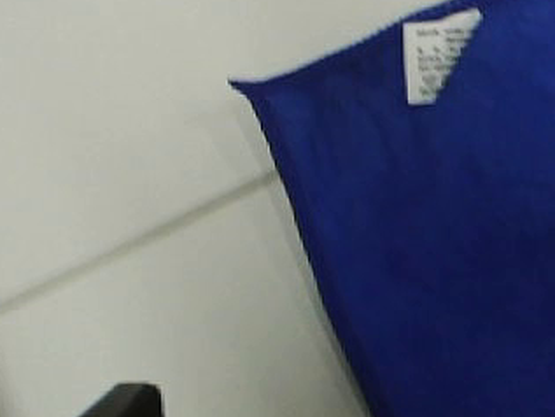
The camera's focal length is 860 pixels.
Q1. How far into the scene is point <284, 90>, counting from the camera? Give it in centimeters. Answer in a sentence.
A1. Point <284, 90> sits about 28.8 centimetres away.

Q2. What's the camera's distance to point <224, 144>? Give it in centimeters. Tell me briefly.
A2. 28.9 centimetres or so.

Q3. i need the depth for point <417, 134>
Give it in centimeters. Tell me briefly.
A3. 27.4 centimetres from the camera.

